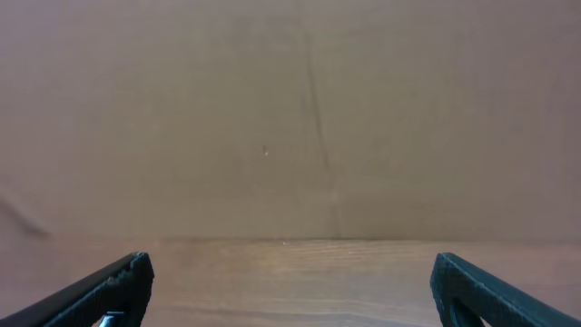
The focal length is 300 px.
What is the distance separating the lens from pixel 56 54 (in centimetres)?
46.2

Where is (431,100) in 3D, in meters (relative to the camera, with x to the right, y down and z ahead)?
(0.196, -0.084, 0.400)

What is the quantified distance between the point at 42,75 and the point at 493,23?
26.39 inches

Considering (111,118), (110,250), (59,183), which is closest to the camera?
(111,118)

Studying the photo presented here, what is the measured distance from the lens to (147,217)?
27.39 inches

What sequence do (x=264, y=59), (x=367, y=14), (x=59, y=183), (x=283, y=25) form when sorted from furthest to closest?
(x=59, y=183), (x=264, y=59), (x=283, y=25), (x=367, y=14)

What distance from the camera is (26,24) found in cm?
43.7

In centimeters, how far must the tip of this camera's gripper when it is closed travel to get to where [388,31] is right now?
34.9

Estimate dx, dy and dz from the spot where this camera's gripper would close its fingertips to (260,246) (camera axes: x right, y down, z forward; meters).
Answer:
(-0.059, 0.150, 0.552)

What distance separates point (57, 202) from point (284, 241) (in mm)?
582

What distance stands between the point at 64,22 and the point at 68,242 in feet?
2.08

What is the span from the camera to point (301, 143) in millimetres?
485

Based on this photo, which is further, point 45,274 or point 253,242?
point 45,274

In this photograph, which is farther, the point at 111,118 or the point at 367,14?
the point at 111,118

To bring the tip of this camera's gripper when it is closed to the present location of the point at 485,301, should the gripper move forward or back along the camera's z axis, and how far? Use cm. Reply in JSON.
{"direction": "back", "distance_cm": 2.5}

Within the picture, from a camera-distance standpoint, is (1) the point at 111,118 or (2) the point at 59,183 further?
(2) the point at 59,183

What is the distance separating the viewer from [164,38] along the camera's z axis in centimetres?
41.3

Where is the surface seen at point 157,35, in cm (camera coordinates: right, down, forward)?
(-18.4, -17.9, 41.3)

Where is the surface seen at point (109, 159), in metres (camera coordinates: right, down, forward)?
(-0.363, -0.006, 0.596)

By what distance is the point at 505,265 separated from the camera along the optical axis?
0.49m

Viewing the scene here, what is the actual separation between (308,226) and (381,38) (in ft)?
1.25

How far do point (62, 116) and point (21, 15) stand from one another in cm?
17.6

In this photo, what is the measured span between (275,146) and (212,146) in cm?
11.5

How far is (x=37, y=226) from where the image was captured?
2.724ft

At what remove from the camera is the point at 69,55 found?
45.9cm

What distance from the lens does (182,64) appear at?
43.5 cm

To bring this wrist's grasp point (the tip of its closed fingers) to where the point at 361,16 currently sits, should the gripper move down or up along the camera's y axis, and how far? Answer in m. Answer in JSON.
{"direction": "up", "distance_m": 0.210}
